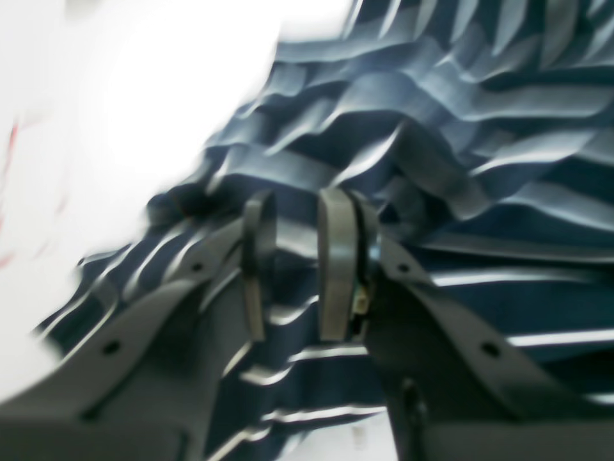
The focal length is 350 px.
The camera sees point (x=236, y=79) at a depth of 26.2 cm.
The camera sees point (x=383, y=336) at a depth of 8.6 cm.
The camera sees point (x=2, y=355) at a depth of 25.8 cm.
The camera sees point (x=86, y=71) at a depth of 33.7 cm.
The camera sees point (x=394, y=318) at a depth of 8.1 cm.
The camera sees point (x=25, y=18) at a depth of 42.0 cm.
